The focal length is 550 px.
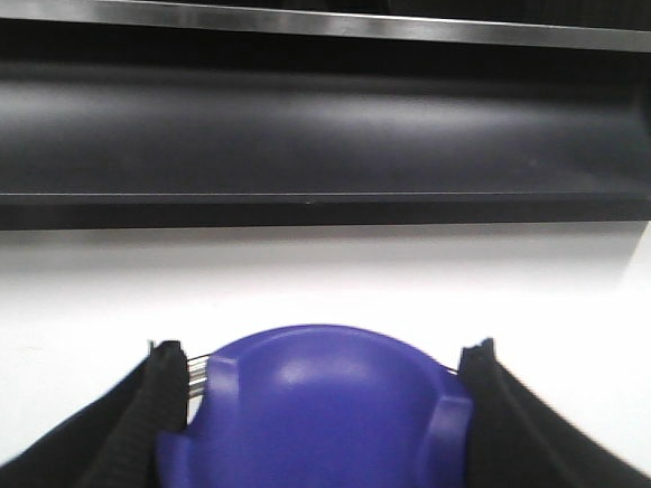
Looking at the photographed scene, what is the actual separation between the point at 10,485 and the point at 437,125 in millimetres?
373

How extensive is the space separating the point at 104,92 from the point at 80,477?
1.074 ft

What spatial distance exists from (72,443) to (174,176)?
0.291 metres

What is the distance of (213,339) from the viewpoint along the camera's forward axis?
43.3cm

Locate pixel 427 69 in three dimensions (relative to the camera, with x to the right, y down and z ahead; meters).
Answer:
(0.075, -0.128, 0.402)

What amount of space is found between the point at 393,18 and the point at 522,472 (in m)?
0.313

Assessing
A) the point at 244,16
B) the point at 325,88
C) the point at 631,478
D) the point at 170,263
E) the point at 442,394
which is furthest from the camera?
the point at 170,263

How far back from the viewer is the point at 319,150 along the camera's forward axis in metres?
0.377

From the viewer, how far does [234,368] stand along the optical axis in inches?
4.56

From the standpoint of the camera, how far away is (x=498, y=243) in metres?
0.469

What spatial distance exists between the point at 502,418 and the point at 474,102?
0.356 metres

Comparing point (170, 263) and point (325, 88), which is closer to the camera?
point (325, 88)

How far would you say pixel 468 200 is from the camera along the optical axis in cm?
38.0

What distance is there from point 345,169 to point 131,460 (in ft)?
1.010

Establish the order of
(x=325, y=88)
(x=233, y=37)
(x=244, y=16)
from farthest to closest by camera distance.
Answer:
(x=325, y=88) > (x=233, y=37) > (x=244, y=16)

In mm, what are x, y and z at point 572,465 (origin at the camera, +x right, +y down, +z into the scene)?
(33, 30, 76)

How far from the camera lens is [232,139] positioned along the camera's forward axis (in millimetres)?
366

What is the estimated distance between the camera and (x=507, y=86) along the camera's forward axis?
1.376ft

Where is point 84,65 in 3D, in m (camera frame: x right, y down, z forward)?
(-0.152, -0.113, 0.348)

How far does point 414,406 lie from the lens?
0.116 m

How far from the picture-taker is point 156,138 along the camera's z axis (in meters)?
0.355

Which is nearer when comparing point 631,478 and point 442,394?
point 631,478

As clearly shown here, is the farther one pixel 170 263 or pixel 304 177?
pixel 170 263
